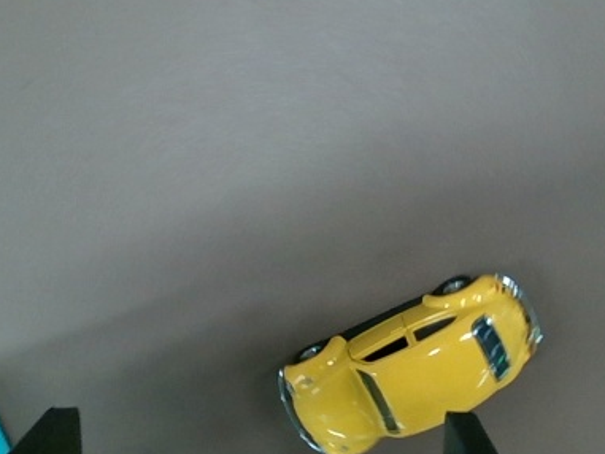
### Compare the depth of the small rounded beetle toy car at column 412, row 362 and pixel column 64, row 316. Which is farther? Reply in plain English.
Looks like pixel column 64, row 316.

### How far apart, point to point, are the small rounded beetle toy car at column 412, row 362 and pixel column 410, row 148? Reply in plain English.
3.6 inches or so.

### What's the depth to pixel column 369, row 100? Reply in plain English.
Approximately 10.5 inches.

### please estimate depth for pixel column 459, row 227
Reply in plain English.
Estimated at 10.8 inches.

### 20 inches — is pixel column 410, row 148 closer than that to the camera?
yep

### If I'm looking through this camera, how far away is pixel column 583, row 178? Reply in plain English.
Approximately 10.6 inches.

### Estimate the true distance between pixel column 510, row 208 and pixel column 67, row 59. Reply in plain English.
Approximately 8.1 inches.

